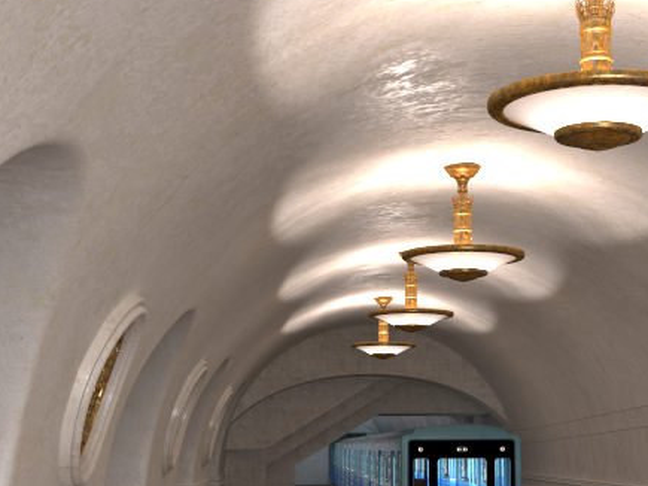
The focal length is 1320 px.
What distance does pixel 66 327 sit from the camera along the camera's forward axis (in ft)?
21.7

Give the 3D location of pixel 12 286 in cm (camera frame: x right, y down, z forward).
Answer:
(-139, 20, 604)

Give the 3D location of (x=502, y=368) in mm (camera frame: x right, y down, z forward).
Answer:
(3058, 2154, 22409)

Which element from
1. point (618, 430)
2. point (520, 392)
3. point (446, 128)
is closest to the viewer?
point (446, 128)

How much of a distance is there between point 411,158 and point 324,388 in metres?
15.8

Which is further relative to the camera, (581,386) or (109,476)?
(581,386)

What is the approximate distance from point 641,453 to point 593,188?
6.00 m

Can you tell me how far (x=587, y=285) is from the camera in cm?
1404

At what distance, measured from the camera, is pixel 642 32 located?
7160mm

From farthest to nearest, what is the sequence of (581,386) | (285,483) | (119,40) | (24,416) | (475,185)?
(285,483), (581,386), (475,185), (24,416), (119,40)

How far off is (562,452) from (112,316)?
13987mm

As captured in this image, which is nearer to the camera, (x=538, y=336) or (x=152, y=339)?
(x=152, y=339)

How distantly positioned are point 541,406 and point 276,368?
5826mm

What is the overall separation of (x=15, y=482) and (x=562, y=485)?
50.1 feet

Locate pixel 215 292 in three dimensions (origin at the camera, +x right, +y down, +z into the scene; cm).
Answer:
(-92, 43, 1138)

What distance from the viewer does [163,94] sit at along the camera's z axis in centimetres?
555

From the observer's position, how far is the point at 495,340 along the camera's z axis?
2089 cm

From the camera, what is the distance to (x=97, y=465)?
9.03m

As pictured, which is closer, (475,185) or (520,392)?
(475,185)

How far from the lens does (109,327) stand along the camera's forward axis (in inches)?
298

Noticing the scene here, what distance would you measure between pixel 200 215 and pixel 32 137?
3682 millimetres

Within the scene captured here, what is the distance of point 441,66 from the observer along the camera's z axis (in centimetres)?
779

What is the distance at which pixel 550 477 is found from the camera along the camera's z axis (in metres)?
21.5
